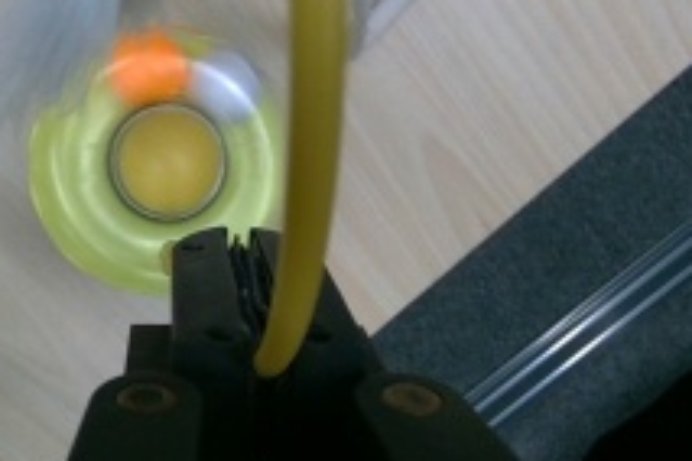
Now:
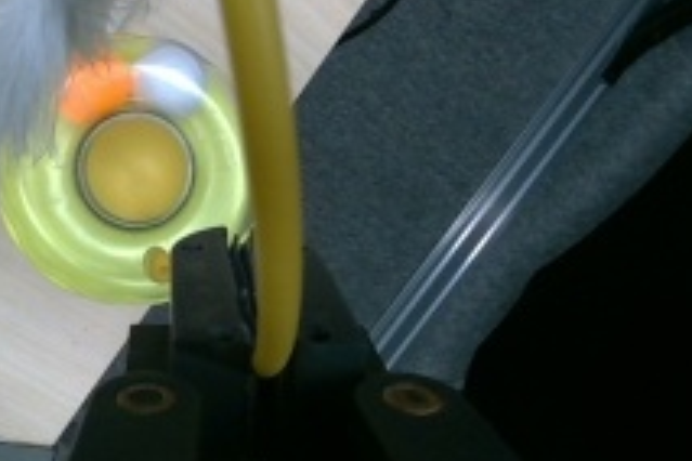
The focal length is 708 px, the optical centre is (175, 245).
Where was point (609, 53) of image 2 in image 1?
out of view
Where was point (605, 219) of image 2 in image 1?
out of view
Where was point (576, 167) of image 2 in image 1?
out of view
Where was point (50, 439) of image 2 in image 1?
hidden
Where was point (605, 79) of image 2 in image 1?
out of view
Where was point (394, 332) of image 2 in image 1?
[499, 394]
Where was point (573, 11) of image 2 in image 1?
out of view
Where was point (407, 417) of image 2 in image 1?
on the gripper
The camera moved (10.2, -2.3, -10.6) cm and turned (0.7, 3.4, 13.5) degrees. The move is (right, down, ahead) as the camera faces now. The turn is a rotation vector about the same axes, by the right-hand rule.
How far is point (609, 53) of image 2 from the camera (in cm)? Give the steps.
In image 1: out of view, so can't triangulate
Depth ≈ 122.0 cm
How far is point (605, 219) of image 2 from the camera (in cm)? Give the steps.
In image 1: out of view, so can't triangulate
Depth ≈ 127.1 cm
